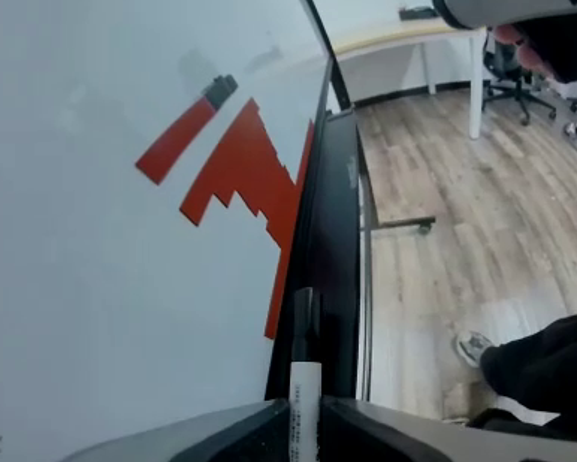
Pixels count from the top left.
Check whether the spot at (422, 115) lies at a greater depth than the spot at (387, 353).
Yes

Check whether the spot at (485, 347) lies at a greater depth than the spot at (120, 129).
Yes

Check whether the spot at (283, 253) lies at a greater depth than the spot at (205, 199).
Yes

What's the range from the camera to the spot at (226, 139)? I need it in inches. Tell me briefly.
4.9 inches.

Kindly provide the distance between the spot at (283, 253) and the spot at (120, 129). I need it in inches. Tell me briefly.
Best guess: 4.6 inches.

